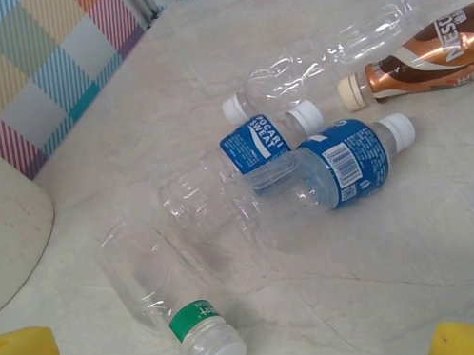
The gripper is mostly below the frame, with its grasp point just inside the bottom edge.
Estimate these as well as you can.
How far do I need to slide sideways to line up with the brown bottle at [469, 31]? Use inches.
right 6.8 inches
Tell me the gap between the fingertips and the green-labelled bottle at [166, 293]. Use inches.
roughly 10.1 inches
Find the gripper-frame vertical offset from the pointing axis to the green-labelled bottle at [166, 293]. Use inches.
down 5.9 inches
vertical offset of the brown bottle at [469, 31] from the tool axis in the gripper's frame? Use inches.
up 2.6 inches
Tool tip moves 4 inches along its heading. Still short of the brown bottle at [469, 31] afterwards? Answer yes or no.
yes
